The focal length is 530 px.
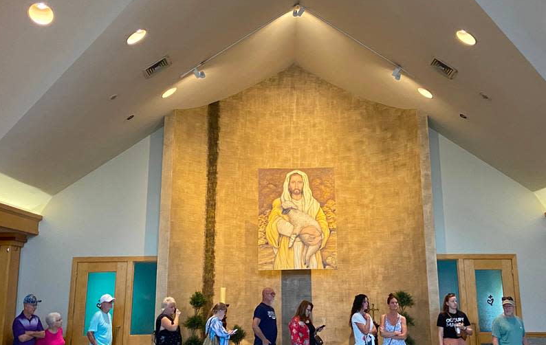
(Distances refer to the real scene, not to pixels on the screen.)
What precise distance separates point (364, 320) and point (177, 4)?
157 inches

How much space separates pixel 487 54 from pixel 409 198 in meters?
3.17

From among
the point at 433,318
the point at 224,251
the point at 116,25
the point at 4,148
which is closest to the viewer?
the point at 116,25

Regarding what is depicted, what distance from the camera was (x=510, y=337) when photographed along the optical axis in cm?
568

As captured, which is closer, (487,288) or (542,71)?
(542,71)

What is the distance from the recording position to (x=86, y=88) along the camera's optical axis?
5.84 metres

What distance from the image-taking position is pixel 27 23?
4.62 metres

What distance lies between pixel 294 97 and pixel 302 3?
8.27 ft

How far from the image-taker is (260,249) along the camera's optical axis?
873 centimetres

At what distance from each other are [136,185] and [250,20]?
10.4 ft

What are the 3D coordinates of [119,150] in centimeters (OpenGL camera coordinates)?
(-240, 34, -837)

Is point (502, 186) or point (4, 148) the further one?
point (502, 186)

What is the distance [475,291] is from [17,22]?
6963 millimetres

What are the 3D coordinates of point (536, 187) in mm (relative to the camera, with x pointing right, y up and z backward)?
(4061, -239, -8013)

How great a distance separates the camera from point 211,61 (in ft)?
24.6

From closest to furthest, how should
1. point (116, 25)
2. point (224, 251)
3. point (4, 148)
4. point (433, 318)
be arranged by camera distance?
point (116, 25) → point (4, 148) → point (433, 318) → point (224, 251)

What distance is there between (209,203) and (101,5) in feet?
14.5

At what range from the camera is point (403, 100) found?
8.38 metres

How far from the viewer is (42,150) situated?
6663mm

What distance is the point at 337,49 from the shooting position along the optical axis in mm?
8102

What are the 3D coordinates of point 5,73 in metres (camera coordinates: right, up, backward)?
(-2.47, 0.91, -4.99)

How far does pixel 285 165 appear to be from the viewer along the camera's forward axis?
30.9 ft

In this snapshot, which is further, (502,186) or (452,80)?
(502,186)
